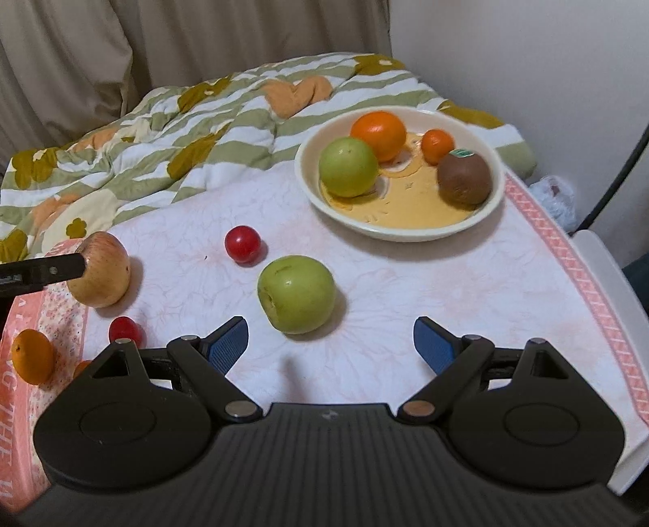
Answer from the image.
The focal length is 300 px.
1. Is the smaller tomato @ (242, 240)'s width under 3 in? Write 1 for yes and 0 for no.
1
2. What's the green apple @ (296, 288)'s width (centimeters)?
5.1
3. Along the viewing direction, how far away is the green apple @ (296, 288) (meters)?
0.183
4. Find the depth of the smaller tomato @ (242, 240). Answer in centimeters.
24.1
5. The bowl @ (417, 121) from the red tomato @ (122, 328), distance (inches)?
14.5
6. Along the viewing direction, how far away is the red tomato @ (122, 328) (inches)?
7.9
